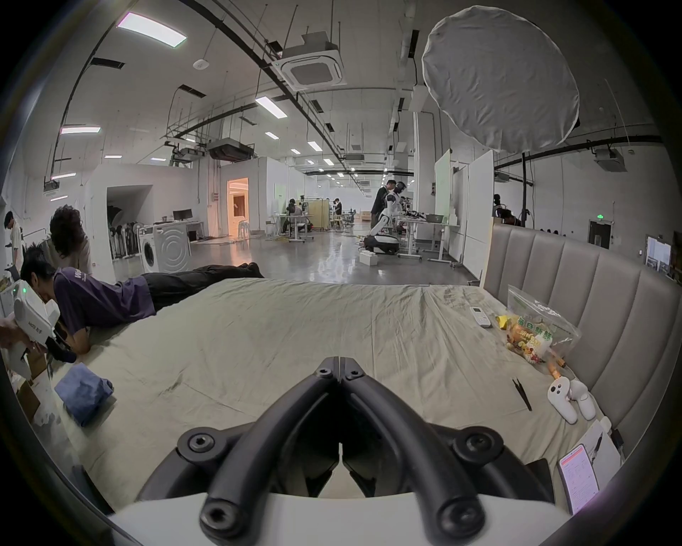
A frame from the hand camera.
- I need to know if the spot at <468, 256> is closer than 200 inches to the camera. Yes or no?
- Yes.
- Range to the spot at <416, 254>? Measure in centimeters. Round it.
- 398 centimeters.
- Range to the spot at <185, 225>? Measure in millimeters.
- 2252 millimeters.
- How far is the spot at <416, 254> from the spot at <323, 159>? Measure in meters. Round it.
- 5.46 meters.
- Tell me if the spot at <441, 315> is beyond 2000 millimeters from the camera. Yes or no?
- No.
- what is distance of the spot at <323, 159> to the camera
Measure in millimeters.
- 6963 millimeters.
